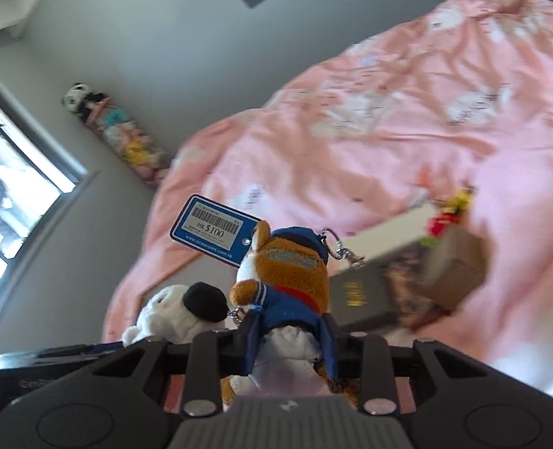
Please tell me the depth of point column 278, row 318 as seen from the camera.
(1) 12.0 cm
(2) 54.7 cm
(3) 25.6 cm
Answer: (1) 12.0 cm
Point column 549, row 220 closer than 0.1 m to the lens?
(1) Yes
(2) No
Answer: (2) No
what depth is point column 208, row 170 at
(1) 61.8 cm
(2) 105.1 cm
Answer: (2) 105.1 cm
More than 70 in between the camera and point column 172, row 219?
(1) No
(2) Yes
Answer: (1) No
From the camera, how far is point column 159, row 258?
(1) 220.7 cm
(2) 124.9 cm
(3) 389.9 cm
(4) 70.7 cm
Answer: (4) 70.7 cm
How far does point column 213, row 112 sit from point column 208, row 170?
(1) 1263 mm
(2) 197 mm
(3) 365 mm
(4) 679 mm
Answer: (1) 1263 mm
